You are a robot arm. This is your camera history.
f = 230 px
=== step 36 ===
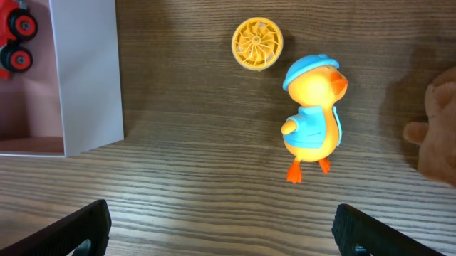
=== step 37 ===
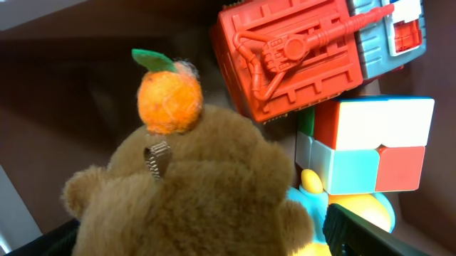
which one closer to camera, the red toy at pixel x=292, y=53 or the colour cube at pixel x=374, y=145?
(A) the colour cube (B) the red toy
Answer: (B) the red toy
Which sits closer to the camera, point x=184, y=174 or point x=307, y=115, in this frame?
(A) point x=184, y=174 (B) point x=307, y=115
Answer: (A) point x=184, y=174
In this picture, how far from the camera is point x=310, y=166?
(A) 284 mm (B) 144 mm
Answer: (B) 144 mm
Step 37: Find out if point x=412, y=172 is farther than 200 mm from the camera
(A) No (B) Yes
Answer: (A) No
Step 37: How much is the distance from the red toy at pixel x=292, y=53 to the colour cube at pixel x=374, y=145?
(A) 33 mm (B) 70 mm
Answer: (B) 70 mm
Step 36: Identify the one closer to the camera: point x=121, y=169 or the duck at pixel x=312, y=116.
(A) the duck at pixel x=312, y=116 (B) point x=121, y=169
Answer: (A) the duck at pixel x=312, y=116
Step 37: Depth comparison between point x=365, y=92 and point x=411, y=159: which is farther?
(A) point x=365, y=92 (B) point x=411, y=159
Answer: (A) point x=365, y=92
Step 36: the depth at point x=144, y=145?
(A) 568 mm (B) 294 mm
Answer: (B) 294 mm
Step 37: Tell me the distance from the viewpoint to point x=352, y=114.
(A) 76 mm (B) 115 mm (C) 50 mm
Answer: (B) 115 mm
